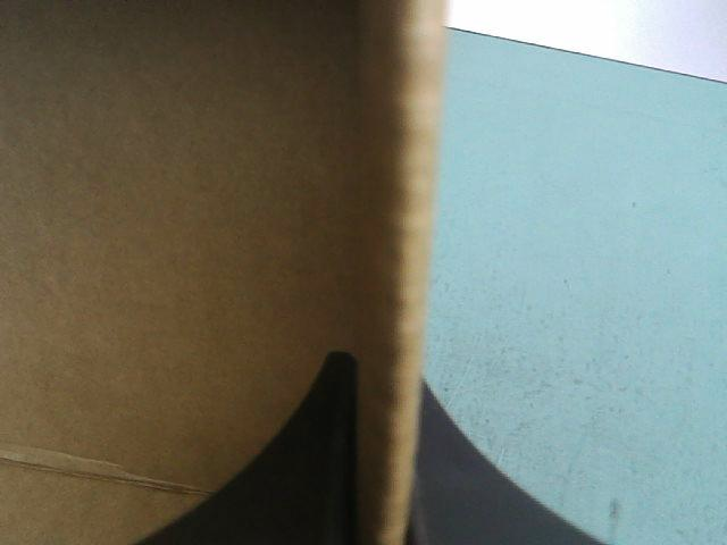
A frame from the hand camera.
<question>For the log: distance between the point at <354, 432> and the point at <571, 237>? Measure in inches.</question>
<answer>14.4 inches</answer>
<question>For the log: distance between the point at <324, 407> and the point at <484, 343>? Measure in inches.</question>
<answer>12.0 inches</answer>
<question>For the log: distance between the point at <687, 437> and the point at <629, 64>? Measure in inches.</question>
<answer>12.3 inches</answer>
